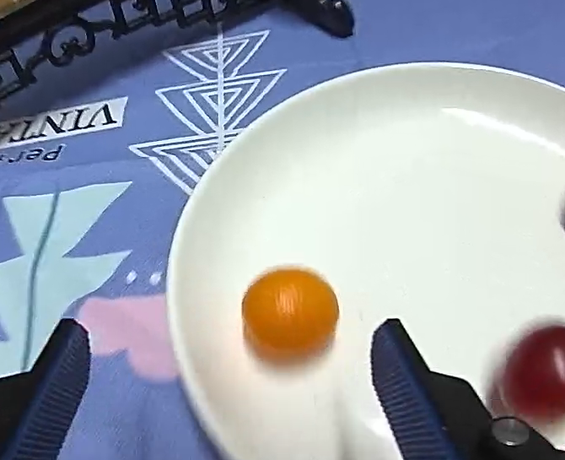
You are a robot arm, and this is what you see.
1. Could you estimate how far point (x=35, y=400) is from the camera?
(1) 38mm (2) 180mm (3) 83mm
(3) 83mm
2. If you measured straight from point (x=180, y=202) to point (x=555, y=108) with a ruler, what would you get?
(1) 615mm (2) 217mm (3) 1034mm (4) 365mm
(2) 217mm
3. distance from camera to point (x=524, y=212)?
(1) 241mm (2) 1041mm (3) 639mm (4) 392mm
(1) 241mm
4. Work out how far point (x=35, y=400) is from point (x=460, y=384).
(1) 80mm (2) 10mm (3) 40mm (4) 20mm
(1) 80mm
5. Between point (x=232, y=371) and point (x=524, y=212), how far is it?
(1) 80mm (2) 161mm
(2) 161mm
6. Nearer to camera: point (x=502, y=375), or point (x=555, y=108)?
(1) point (x=502, y=375) (2) point (x=555, y=108)
(1) point (x=502, y=375)
7. What's the z-distance of point (x=180, y=202) from the camera?
(1) 485mm (2) 160mm (3) 92mm (4) 279mm
(4) 279mm
8. I'd like the distance from the camera to point (x=460, y=384).
(1) 194mm (2) 94mm
(2) 94mm
